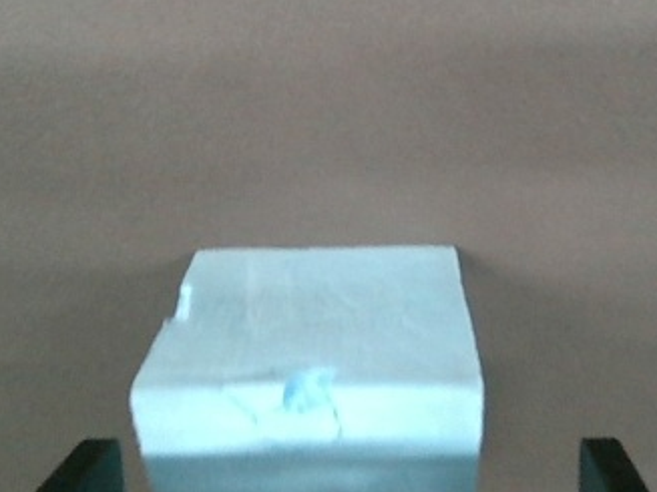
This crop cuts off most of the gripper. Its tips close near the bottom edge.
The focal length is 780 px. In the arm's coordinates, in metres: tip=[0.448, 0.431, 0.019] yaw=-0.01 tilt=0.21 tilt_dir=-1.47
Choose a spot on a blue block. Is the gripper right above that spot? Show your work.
Blue block: at (314, 440)
Spot straight below the gripper: (335, 474)
Error right in the picture ≈ -0.002 m
Error up in the picture ≈ 0.024 m
Picture right, in the arm's axes = (cos(yaw), sin(yaw)) = (cos(-0.01), sin(-0.01)) = (1.000, -0.010)
Picture up, in the arm's axes = (-sin(yaw), cos(yaw)) = (0.010, 1.000)
Move = error right · picture right + error up · picture up = -0.002 · (1.000, -0.010) + 0.024 · (0.010, 1.000) = (-0.002, 0.024) m
Goal = tip + move = (0.448, 0.431) + (-0.002, 0.024) = (0.446, 0.455) m
Distance to move = √((-0.002)² + 0.024²) = 0.024 m
Lined up (within 0.02 m)? 0.024 ≥ 0.02, so no
